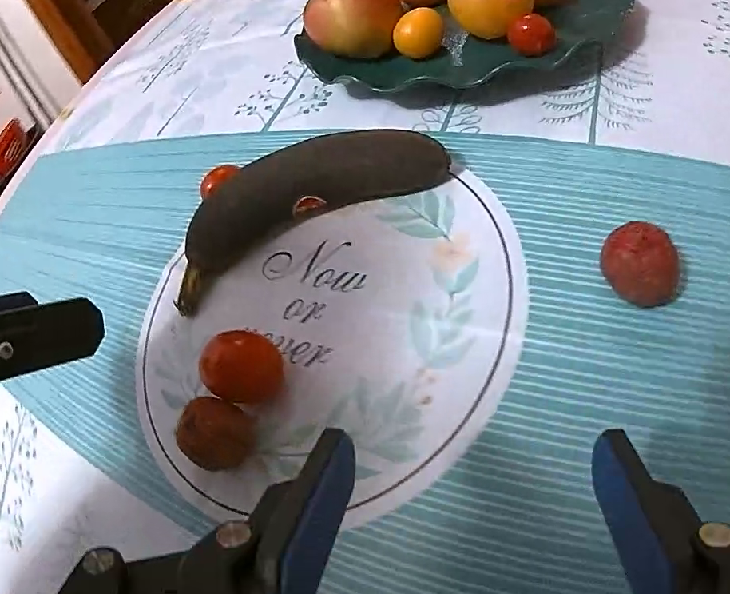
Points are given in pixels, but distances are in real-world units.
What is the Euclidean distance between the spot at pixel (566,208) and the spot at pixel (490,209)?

1.4 inches

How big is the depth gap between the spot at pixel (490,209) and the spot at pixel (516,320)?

1.3 inches

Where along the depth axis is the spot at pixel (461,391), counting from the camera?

7.1 inches

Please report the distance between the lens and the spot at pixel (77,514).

8.5 inches

